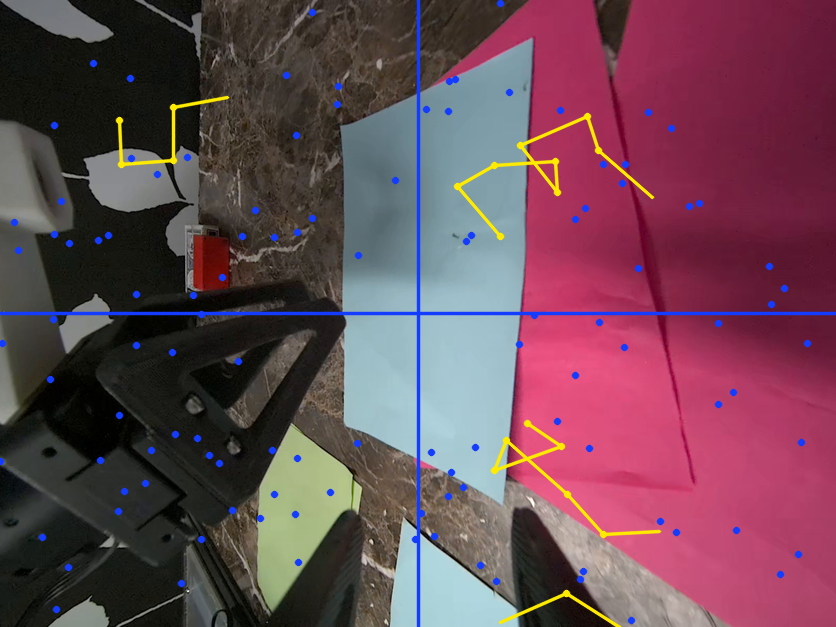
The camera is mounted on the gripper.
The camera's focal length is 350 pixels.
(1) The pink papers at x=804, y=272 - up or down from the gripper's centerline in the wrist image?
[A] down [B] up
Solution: B
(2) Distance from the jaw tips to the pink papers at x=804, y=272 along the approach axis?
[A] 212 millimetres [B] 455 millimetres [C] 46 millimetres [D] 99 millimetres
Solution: C
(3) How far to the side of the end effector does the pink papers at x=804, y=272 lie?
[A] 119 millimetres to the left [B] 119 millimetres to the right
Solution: B
